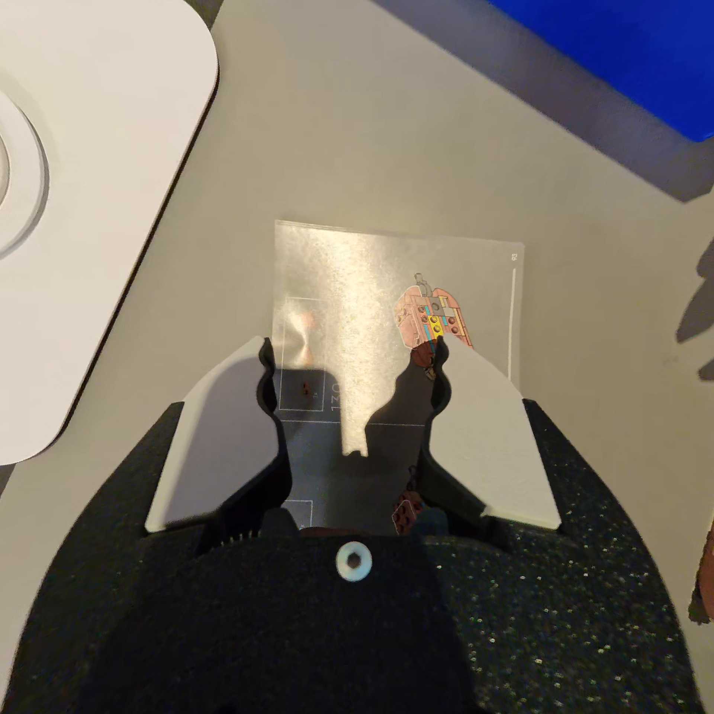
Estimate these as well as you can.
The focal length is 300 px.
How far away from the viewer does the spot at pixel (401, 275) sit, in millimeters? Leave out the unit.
151
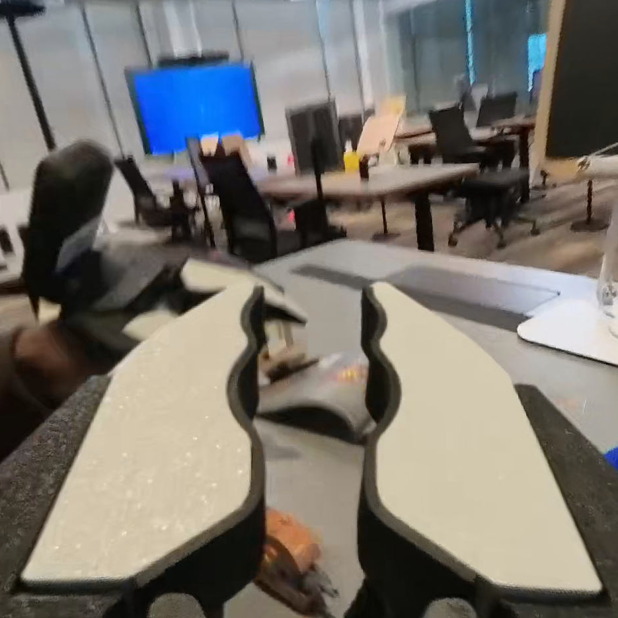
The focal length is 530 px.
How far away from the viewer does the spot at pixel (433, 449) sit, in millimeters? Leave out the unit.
81
